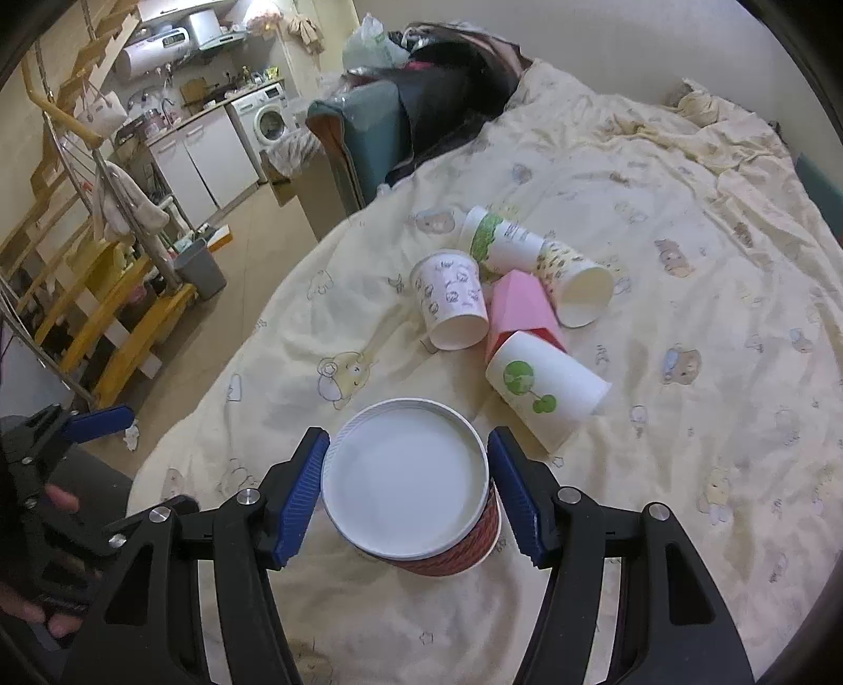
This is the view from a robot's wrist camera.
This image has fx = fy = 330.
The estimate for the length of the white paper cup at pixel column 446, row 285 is 4 inches.
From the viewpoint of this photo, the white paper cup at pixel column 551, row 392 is 8 inches away.
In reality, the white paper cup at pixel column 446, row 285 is 2 inches wide.
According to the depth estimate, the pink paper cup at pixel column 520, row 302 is 10 inches from the camera.
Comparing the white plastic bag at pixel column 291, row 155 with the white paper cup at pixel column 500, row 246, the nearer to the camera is the white paper cup.
